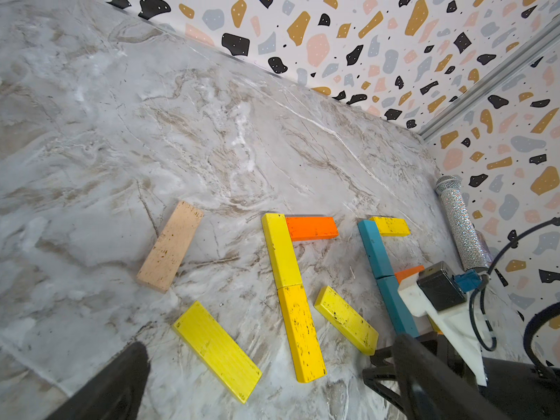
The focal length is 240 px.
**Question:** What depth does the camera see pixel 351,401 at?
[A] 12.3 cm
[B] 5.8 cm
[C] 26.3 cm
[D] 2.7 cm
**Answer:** C

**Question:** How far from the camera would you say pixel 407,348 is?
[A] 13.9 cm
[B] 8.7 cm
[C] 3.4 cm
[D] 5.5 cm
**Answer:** B

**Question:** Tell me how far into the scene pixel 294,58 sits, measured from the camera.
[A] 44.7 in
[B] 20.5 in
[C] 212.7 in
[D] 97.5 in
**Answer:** B

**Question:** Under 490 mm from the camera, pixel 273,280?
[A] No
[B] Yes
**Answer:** B

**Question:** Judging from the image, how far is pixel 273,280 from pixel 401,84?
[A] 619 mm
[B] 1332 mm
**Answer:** A

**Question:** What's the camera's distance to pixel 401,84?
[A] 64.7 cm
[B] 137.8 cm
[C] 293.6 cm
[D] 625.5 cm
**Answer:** A

